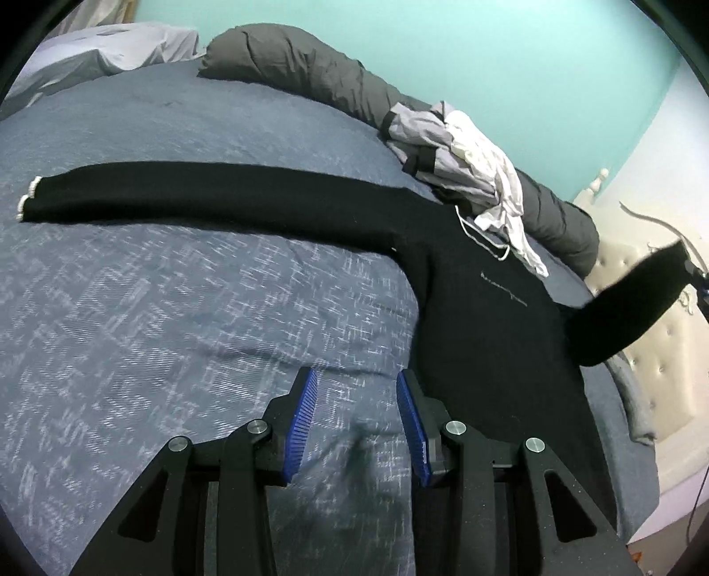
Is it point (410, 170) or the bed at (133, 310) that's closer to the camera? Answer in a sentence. Between point (410, 170) and the bed at (133, 310), the one more in the foreground is the bed at (133, 310).
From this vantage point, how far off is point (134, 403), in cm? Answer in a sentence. Seen from the camera, point (134, 403) lies at a depth of 10.3 cm.
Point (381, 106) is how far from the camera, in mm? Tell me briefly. Point (381, 106) is at a depth of 685 mm.
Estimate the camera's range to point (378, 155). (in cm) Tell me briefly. Point (378, 155) lies at roughly 55.9 cm from the camera.
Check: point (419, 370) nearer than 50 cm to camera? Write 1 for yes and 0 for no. 1
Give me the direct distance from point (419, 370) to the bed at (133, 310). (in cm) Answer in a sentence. A string stretched from point (419, 370) to the bed at (133, 310) would measure 21.7 cm.
